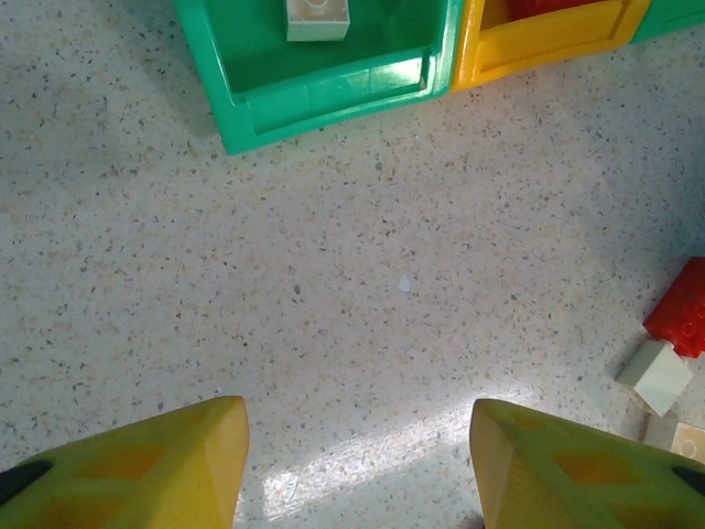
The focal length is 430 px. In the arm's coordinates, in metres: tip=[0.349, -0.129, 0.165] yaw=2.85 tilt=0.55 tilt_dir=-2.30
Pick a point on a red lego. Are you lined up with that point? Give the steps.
Red lego: at (676, 320)
Spot straight below the gripper: (292, 329)
Gap right in the image ≈ 0.248 m
Gap up in the image ≈ 0.001 m
Image right, in the arm's axes = (cos(yaw), sin(yaw)) = (cos(2.85), sin(2.85)) = (-0.958, 0.287)
Image up, in the arm's axes = (-sin(yaw), cos(yaw)) = (-0.287, -0.958)
Move = gap right × image right + gap up × image up = 0.248 × (-0.958, 0.287) + 0.001 × (-0.287, -0.958) = (-0.238, 0.070) m
Target = tip + move = (0.349, -0.129) + (-0.238, 0.070) = (0.111, -0.059) m
Distance to move = √((-0.238)² + 0.070²) = 0.248 m
Lined up (within 0.02 m)? 0.248 ≥ 0.02, so no
